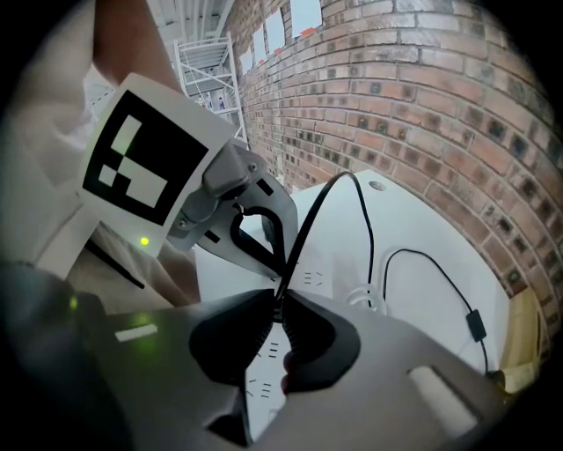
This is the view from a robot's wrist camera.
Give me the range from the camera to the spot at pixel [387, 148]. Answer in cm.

The camera is 33.2 centimeters from the spot at pixel [387, 148].

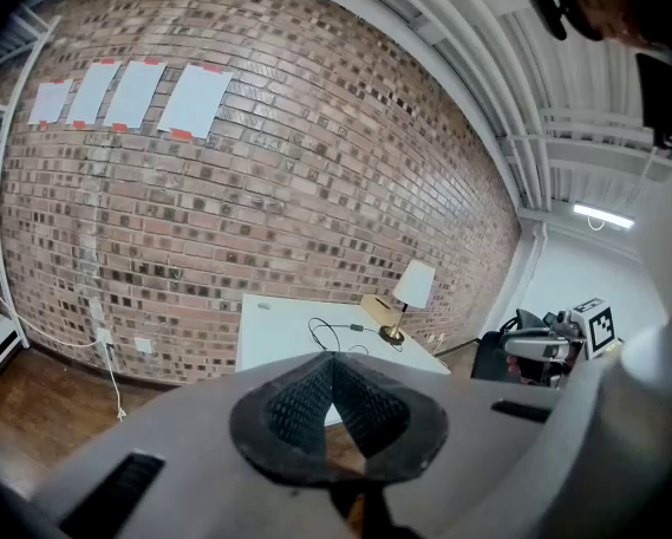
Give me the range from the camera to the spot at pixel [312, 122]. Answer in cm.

The camera is 62.4 centimeters from the spot at pixel [312, 122].

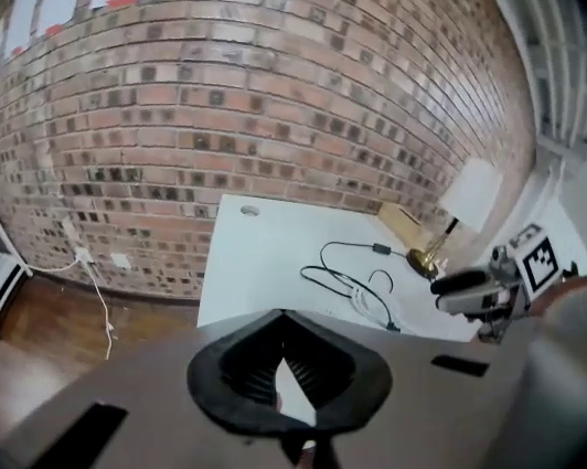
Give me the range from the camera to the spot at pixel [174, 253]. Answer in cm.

The camera is 61.3 centimeters from the spot at pixel [174, 253].

